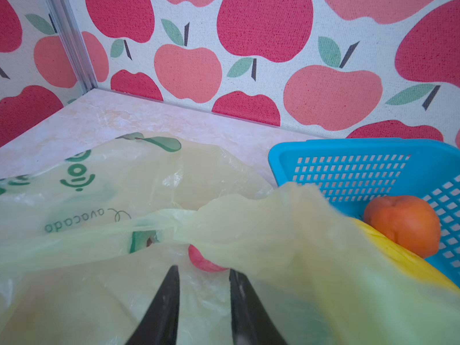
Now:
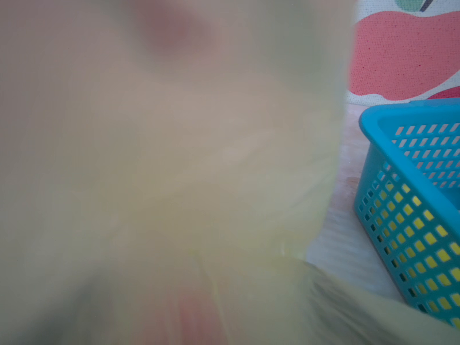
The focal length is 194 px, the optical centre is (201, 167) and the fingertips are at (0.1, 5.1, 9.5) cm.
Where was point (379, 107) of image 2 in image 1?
[283, 144]
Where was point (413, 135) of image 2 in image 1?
[310, 163]
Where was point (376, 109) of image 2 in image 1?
[281, 145]
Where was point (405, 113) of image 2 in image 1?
[303, 148]
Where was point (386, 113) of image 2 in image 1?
[288, 148]
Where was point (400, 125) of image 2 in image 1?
[299, 157]
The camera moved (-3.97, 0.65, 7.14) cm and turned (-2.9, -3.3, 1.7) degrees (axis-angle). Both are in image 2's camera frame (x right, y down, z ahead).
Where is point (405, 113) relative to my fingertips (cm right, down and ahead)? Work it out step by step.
In image 1: (303, 148)
Lens distortion: small
Without the rotation = (303, 148) rotated by (2.9, 3.3, -1.7) degrees = (318, 134)
Shift in x = 318 - 405 = -87 px
Pixels from centre = 318 - 201 = 117 px
Depth = (focal length × move right - pixels from centre × move ahead) / shift = (194 × (-3.97) - 117 × 7.14) / (-87) = (-770.18 - 835.38) / (-87) = -1605.56 / (-87) = 18.5 cm
Right of the camera ≈ 19.5 cm
Down from the camera ≈ -4.8 cm
From the fingertips = (right, down, depth) - fingertips = (19.5, -4.8, 18.5) - (0.1, 5.1, 9.5) = (19.4, -9.9, 9.0) cm
Between the fingers? no
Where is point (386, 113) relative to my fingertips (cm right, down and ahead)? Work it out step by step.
In image 1: (288, 148)
Lens distortion: small
Without the rotation = (288, 148) rotated by (2.9, 3.3, -1.7) degrees = (302, 135)
Shift in x = 302 - 386 = -84 px
Pixels from centre = 302 - 201 = 101 px
Depth = (focal length × move right - pixels from centre × move ahead) / shift = (194 × (-3.97) - 101 × 7.14) / (-84) = (-770.18 - 721.14) / (-84) = -1491.32 / (-84) = 17.8 cm
Right of the camera ≈ 17.0 cm
Down from the camera ≈ -4.5 cm
From the fingertips = (right, down, depth) - fingertips = (17.0, -4.5, 17.8) - (0.1, 5.1, 9.5) = (16.9, -9.6, 8.3) cm
Between the fingers? no
